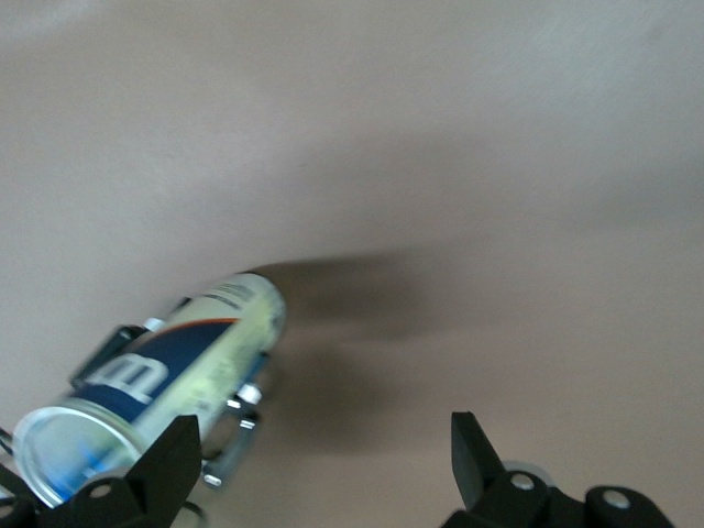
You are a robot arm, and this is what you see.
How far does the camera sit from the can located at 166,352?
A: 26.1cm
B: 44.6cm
A
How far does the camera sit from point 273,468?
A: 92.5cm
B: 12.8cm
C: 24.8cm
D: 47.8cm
D
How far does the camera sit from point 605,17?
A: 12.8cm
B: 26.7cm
B
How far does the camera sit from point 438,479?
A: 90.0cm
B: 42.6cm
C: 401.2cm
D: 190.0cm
B
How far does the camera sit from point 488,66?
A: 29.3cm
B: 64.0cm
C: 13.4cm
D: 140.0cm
A
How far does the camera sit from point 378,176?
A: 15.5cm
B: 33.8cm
B
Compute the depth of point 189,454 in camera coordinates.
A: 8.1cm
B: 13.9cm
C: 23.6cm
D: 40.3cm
B
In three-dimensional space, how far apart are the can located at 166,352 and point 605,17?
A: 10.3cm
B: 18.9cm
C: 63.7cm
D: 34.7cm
D
